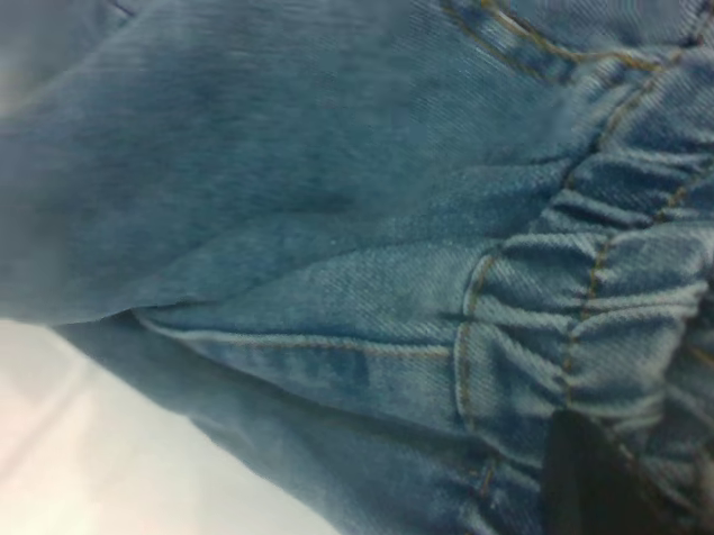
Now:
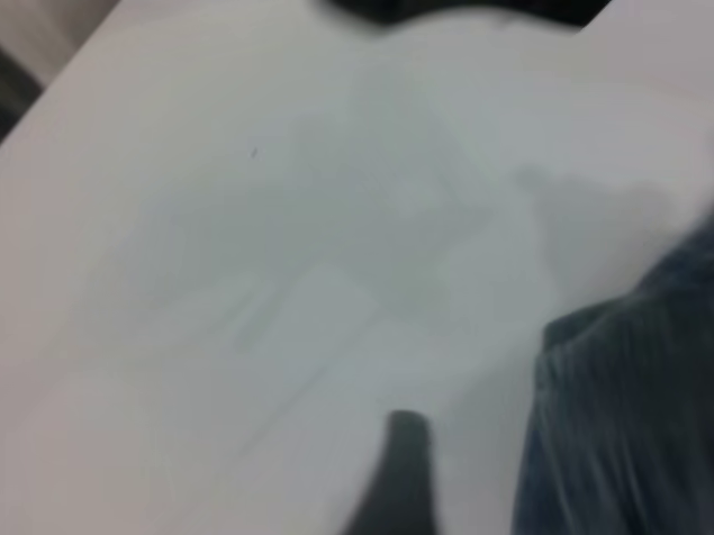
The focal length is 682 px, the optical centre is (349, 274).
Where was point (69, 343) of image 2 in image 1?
out of view
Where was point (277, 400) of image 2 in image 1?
out of view
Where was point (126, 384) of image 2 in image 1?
out of view
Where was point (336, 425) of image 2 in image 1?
out of view
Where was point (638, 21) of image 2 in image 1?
out of view
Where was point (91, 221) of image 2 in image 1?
out of view
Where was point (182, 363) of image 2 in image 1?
out of view
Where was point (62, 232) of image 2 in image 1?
out of view
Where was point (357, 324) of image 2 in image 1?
out of view
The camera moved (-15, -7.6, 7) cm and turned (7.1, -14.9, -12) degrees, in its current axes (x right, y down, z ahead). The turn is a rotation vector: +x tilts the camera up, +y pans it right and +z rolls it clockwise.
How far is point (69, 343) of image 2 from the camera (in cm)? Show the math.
Same point in image 1: out of view, so can't triangulate
Depth by eye ≈ 47.2 cm
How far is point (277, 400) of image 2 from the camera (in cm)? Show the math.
Same point in image 1: out of view, so can't triangulate
Depth by eye ≈ 35.0 cm
